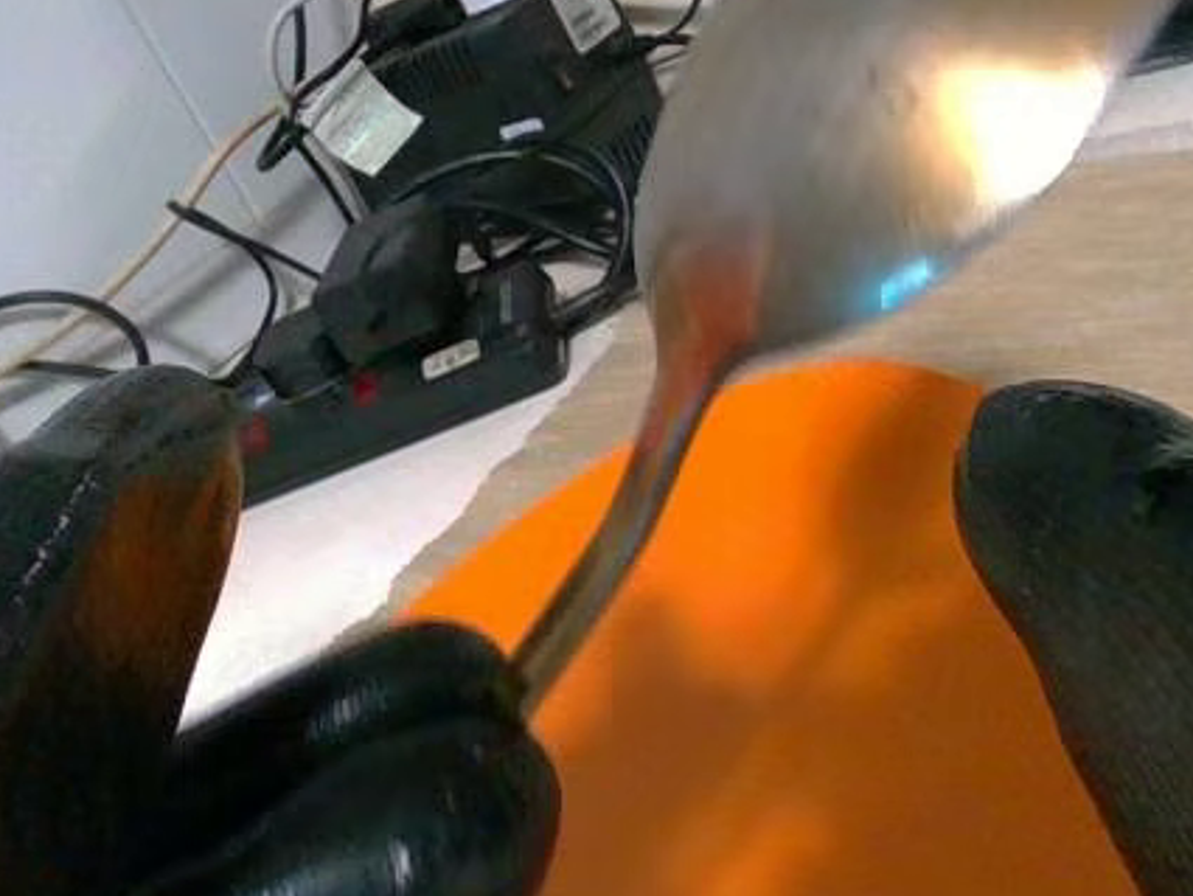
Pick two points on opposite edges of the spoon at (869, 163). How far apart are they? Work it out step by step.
Actual span ≈ 3.0 cm
Edges: (717, 18), (967, 256)
Span in the image = √((967 − 717)² + (256 − 18)²) = 345 px
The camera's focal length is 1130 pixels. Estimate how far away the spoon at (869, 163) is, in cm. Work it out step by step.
Distance = focal length × actual span / span in the image = 1130 × 3.0 / 345 = 9.8 cm
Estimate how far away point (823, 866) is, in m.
0.188
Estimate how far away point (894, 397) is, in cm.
27.4
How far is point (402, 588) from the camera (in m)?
0.338
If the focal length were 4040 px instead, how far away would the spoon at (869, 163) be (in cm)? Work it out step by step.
Distance = focal length × actual span / span in the image = 4040 × 3.0 / 345 = 35.1 cm
